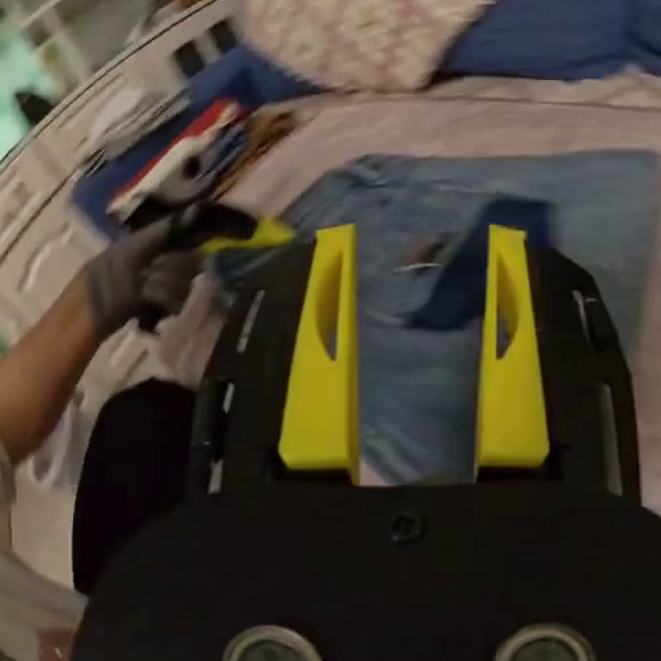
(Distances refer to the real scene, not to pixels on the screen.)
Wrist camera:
1. Measure how far point column 206, row 80 and point column 400, row 476 are from each other. Tell me briefly.
Approximately 128.1 centimetres.
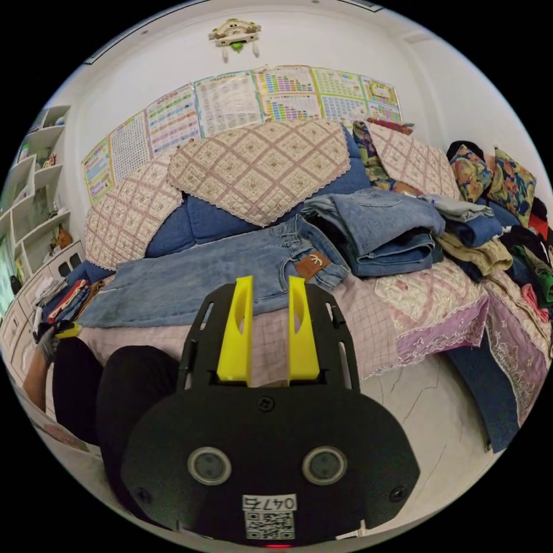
2. Measure how far point column 241, row 262 and point column 228, row 158 are from each other. Tell me briefly.
Approximately 63.7 centimetres.
